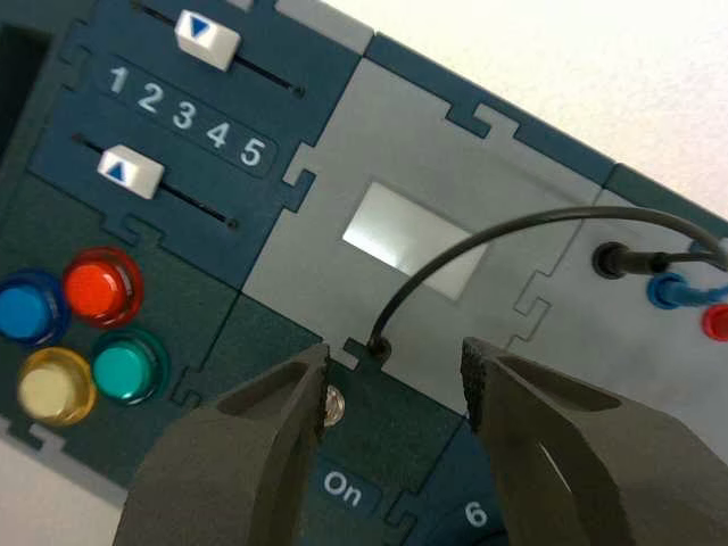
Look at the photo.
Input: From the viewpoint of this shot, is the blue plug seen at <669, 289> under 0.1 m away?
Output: no
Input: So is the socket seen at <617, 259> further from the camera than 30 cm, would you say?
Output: no
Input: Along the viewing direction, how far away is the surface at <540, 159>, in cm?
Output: 17.5 cm
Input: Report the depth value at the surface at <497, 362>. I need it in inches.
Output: 4.6 in
